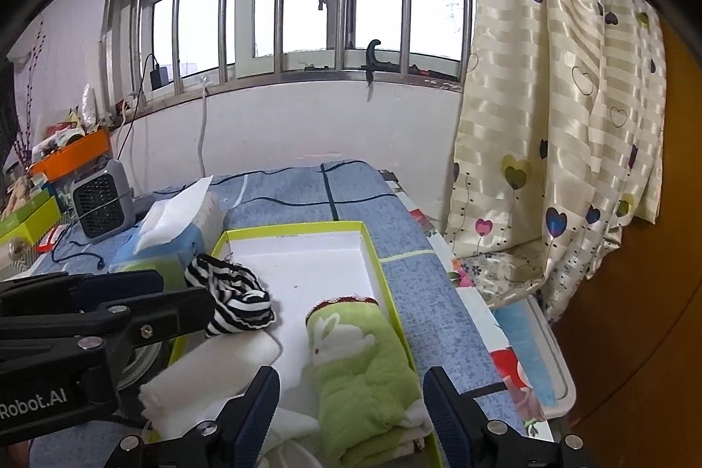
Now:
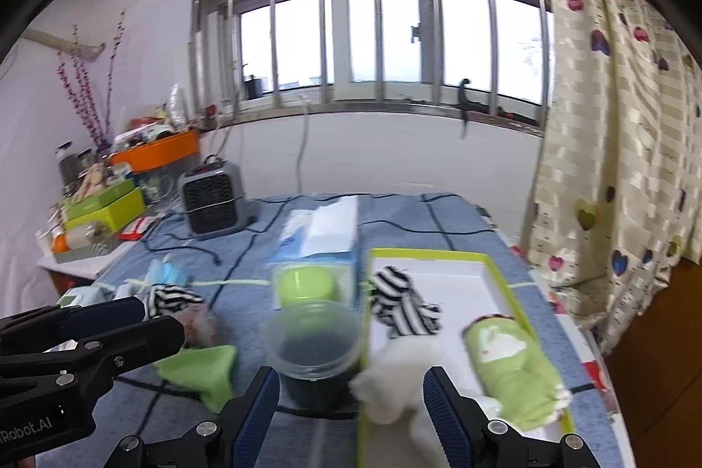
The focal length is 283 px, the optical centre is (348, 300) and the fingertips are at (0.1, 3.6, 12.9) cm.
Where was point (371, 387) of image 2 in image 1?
[149, 400]
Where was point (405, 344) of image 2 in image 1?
[204, 347]
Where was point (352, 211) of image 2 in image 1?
[203, 195]
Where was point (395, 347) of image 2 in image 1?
[198, 350]
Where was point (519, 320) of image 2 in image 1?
[384, 302]
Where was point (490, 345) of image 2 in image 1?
[325, 341]
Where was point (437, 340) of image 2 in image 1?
[259, 338]
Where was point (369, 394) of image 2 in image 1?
[151, 408]
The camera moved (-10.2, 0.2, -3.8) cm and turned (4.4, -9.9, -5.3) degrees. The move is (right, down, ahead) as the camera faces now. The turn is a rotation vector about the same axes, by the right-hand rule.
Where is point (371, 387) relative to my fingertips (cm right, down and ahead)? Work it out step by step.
In image 1: (149, 400)
Lens distortion: too large to triangulate
Depth by eye ≈ 16.7 cm
Right of the camera ≈ 1.4 cm
Down from the camera ≈ 5.3 cm
From the fingertips = (right, down, depth) - fingertips = (1.4, 5.3, 16.7) - (0.1, 3.6, 12.9) = (1.3, 1.7, 3.8) cm
Between the fingers? no
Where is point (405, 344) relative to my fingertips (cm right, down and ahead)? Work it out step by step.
In image 1: (204, 347)
Lens distortion: too large to triangulate
Depth by eye ≈ 20.6 cm
Right of the camera = (x - centre x) × depth / focal length = (405 - 348) × 20.6 / 283 = 4.1 cm
Down from the camera = (y - centre y) × depth / focal length = (344 - 300) × 20.6 / 283 = 3.2 cm
From the fingertips = (right, down, depth) - fingertips = (4.1, 3.2, 20.6) - (0.1, 3.6, 12.9) = (4.0, -0.4, 7.7) cm
Between the fingers? no
